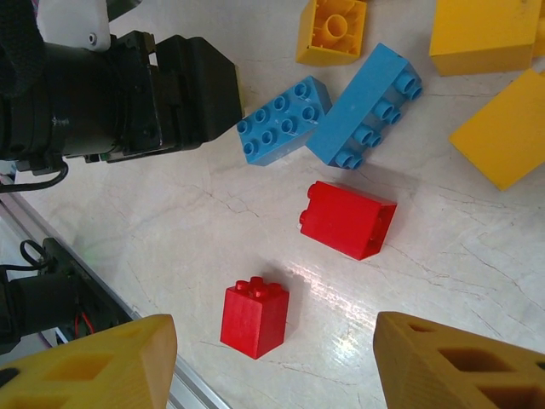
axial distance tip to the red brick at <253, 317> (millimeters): 92
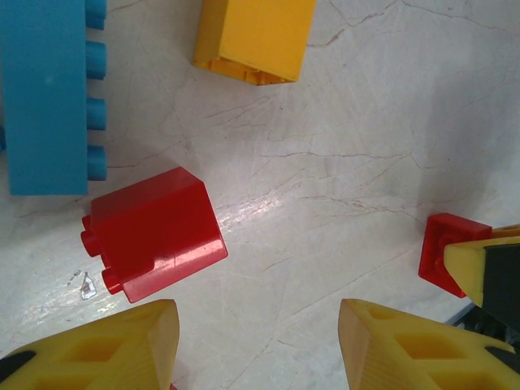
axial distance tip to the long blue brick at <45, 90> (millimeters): 20
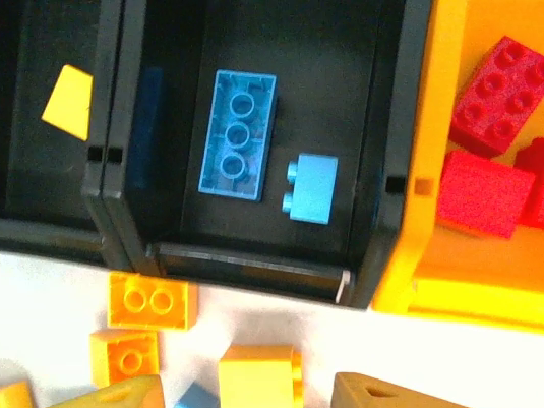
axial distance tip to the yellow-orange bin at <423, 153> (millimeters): 76
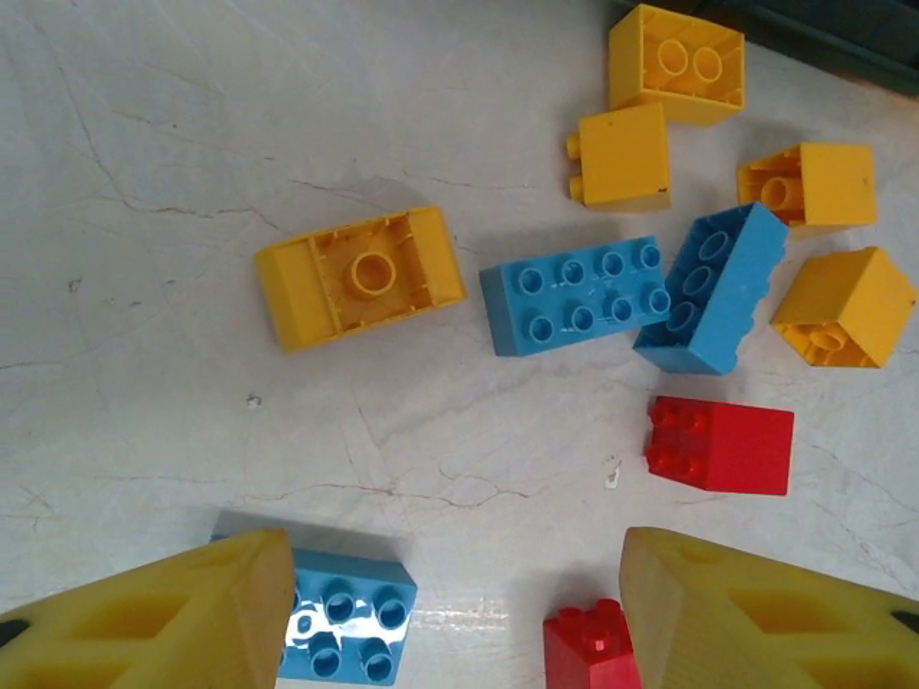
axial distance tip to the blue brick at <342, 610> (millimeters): 48
